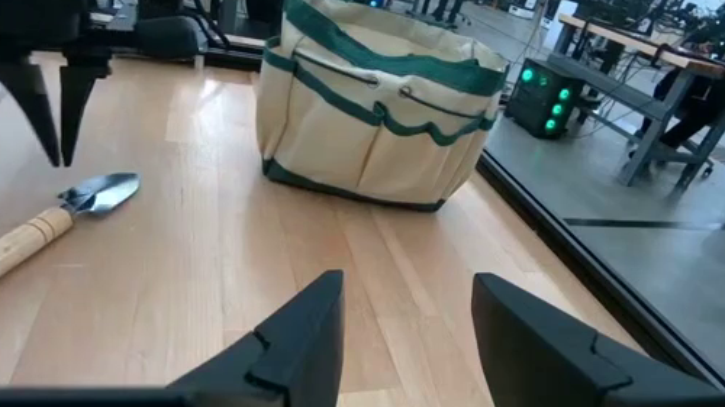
Let me know the depth of the surface at 161,136. (Unit: cm)
approximately 45 centimetres
In terms of distance to the camera, which is greater: the surface at 544,148 or the surface at 189,70?
the surface at 544,148
which one is more distant the surface at 608,133 or the surface at 605,83
the surface at 608,133
Report the depth value at the surface at 355,323. (Unit: cm)
approximately 30 centimetres
Please give distance of the surface at 605,83 from the surface at 161,136. (Unit: cm)
approximately 316 centimetres
Kindly provide the distance between the surface at 189,70 and the surface at 355,323. (Unit: cm)
approximately 47 centimetres
